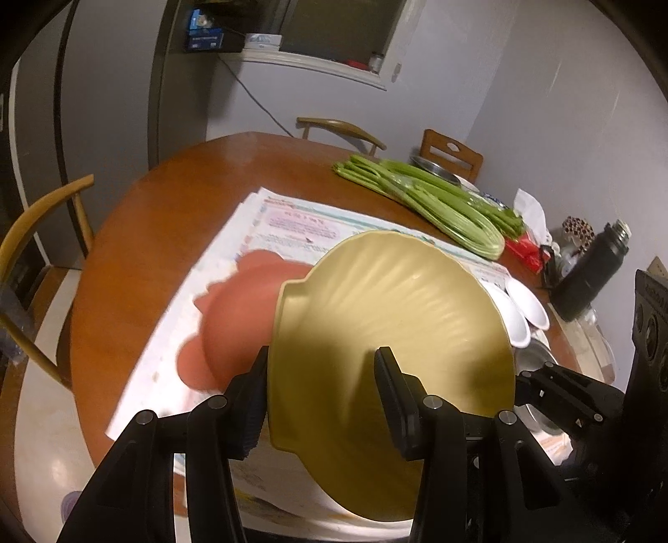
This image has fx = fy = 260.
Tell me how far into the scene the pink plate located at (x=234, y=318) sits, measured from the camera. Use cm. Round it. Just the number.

21

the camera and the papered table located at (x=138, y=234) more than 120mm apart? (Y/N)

Y

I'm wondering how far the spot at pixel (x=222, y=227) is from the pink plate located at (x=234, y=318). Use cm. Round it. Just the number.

15

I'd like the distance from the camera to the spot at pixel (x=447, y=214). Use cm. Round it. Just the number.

46

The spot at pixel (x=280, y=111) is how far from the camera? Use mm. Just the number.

1129

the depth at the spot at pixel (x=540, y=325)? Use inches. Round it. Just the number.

11

